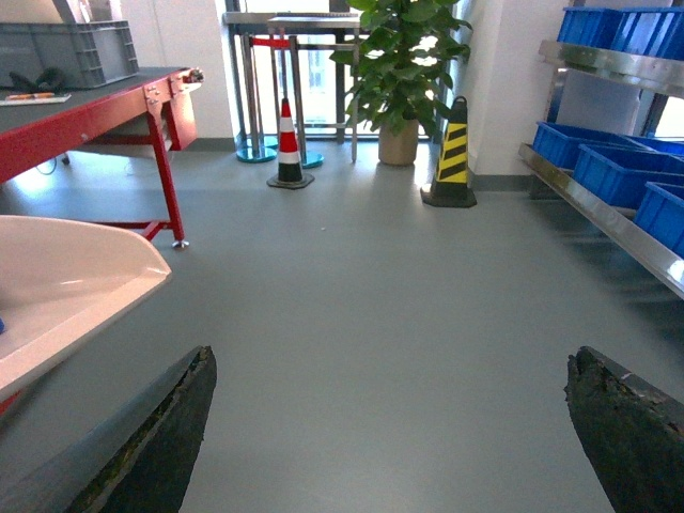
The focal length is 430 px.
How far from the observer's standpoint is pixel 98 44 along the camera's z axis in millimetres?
1746

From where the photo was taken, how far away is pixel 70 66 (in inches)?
66.37

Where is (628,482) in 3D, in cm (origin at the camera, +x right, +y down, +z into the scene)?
(5.1, 3.9, 7.8)

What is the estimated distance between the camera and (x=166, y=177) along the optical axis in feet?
6.721

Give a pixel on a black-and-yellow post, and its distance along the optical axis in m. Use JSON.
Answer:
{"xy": [451, 150], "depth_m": 2.545}

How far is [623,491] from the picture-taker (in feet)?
0.260

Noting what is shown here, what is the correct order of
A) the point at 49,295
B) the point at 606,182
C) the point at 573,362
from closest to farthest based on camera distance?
the point at 573,362
the point at 49,295
the point at 606,182

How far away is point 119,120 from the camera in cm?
164.7

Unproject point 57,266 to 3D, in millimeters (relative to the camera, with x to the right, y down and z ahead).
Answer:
(-194, 0, 288)

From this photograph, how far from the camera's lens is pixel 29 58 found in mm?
1686

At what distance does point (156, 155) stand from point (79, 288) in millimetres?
1908

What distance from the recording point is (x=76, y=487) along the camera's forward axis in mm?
61

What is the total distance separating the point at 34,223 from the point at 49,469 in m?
0.335

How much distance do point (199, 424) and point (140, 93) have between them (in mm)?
2038

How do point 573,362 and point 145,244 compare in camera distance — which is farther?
point 145,244

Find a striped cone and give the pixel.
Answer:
(290, 150)

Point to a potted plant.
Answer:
(401, 64)

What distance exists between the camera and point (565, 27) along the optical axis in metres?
2.082

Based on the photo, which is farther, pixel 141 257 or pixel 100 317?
pixel 141 257

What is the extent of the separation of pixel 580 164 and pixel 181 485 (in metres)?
2.282
